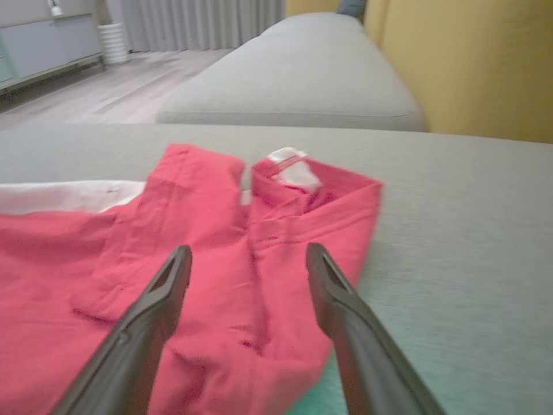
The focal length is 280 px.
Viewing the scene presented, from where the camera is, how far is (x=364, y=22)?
1.986m

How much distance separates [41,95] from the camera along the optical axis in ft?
6.883

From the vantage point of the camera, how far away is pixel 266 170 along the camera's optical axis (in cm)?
22.6

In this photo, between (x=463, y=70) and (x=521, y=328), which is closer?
(x=521, y=328)

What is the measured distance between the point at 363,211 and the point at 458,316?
2.85 inches

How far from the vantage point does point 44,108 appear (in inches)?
71.46

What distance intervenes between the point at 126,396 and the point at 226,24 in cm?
400.3

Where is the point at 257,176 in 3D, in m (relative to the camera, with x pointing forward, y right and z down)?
(0.218, -0.015, -0.024)

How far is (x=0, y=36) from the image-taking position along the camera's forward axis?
1.723 m

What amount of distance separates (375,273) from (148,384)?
141 mm

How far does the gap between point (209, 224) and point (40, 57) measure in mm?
2823

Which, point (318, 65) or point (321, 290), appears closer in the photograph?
point (321, 290)

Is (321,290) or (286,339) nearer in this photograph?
(321,290)

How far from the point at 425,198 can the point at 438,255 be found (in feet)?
0.200

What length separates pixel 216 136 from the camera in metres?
0.346

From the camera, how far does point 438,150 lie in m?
0.308

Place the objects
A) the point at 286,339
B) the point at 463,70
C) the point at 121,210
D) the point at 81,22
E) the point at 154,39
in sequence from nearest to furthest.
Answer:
the point at 286,339 → the point at 121,210 → the point at 463,70 → the point at 81,22 → the point at 154,39

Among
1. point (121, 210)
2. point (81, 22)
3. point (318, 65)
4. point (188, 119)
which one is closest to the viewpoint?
point (121, 210)

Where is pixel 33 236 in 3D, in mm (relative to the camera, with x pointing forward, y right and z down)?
(152, -144, 16)

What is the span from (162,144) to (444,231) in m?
0.291

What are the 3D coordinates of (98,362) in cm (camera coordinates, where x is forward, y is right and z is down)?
(5.7, -4.0, 3.5)

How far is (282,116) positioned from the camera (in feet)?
1.825

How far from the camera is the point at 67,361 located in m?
0.102
